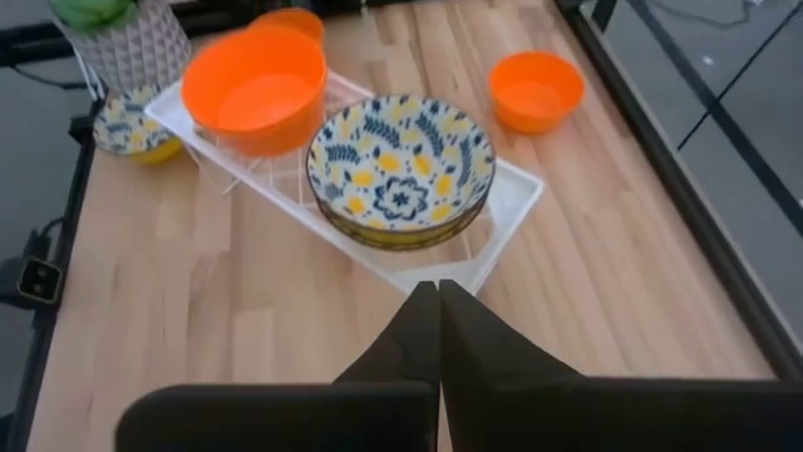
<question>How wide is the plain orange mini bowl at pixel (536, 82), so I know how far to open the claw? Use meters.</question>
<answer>Measured across, the plain orange mini bowl at pixel (536, 82) comes to 0.115 meters.</answer>
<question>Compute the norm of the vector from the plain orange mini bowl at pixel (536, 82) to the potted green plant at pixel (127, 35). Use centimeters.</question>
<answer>The real-world distance between the plain orange mini bowl at pixel (536, 82) and the potted green plant at pixel (127, 35) is approximately 53.6 centimeters.</answer>
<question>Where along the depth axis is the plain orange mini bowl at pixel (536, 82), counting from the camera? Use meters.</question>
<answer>From where the picture was taken, the plain orange mini bowl at pixel (536, 82) is about 0.567 meters away.</answer>
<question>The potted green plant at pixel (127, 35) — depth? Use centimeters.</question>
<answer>In this image, the depth of the potted green plant at pixel (127, 35) is roughly 50.3 centimeters.</answer>
